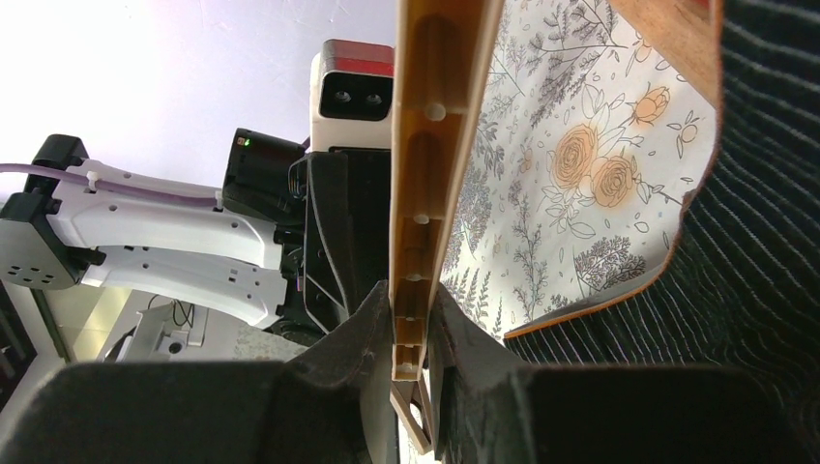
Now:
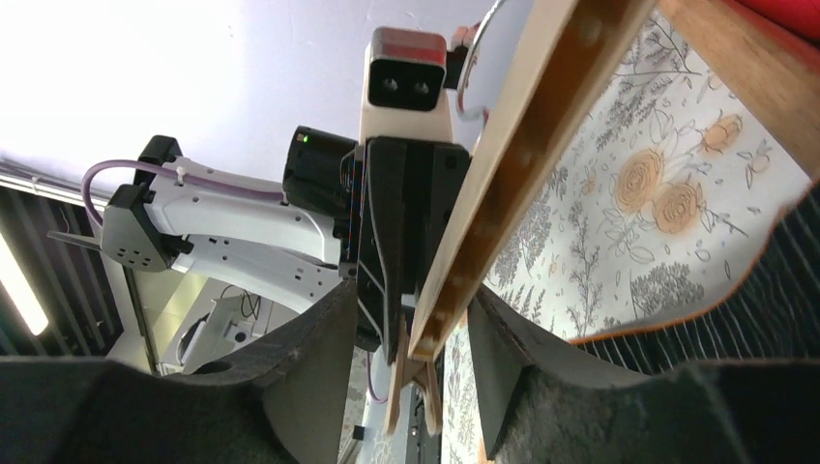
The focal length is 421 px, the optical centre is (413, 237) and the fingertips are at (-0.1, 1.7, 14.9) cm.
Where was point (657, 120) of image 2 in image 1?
[588, 95]
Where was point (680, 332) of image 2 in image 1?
[623, 310]
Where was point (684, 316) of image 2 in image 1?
[624, 295]
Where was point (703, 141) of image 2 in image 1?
[634, 114]
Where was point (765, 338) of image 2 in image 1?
[701, 316]
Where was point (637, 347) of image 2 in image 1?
[584, 329]
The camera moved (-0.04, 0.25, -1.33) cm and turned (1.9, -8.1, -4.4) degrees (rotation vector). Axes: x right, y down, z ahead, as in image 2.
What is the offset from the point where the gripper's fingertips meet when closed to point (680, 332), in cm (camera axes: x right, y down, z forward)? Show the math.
Match in image 1: (623, 310)
Lens distortion: small, but the shift is too small to rely on once the turn is undone
Depth by eye ≈ 18.8 cm
Right of the camera ≈ 12.1 cm
Down from the camera ≈ 4.3 cm
Offset = (right, down, depth) - fingertips = (12.1, 4.3, 18.8) - (-0.1, 1.7, 14.9) = (12.2, 2.6, 3.9) cm
Between the fingers? no
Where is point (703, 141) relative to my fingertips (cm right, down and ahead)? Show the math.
Match in image 1: (634, 114)
Lens distortion: small
With the camera's turn undone = (634, 114) rotated by (-1.9, 8.1, 4.4) degrees = (723, 139)
Parallax in x = 723 - 703 = 20 px
Pixels from centre = 723 - 413 = 310 px
Depth = (focal length * move right - pixels from centre * move ahead) / parallax = (421 * (-0.04) - 310 * (-1.33)) / 20 = (-16.84 - (-412.3)) / 20 = 395.46 / 20 = 19.8 cm
Right of the camera ≈ 13.8 cm
Down from the camera ≈ -4.6 cm
Offset = (right, down, depth) - fingertips = (13.8, -4.6, 19.8) - (-0.1, 1.7, 14.9) = (13.9, -6.3, 4.9) cm
Between the fingers? no
